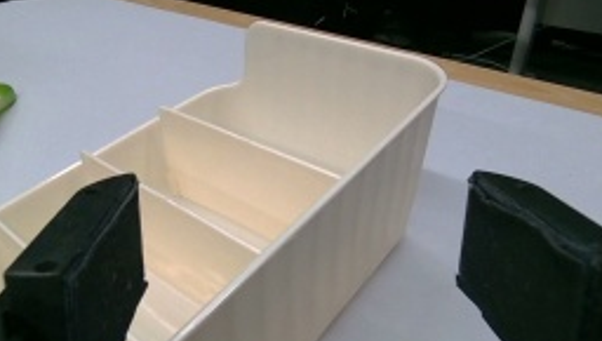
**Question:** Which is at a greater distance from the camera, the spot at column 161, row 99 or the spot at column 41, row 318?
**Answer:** The spot at column 161, row 99 sits farther back.

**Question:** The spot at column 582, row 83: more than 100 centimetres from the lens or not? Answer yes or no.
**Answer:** Yes.

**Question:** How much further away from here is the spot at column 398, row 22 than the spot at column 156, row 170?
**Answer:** The spot at column 398, row 22 is farther by 193.9 centimetres.

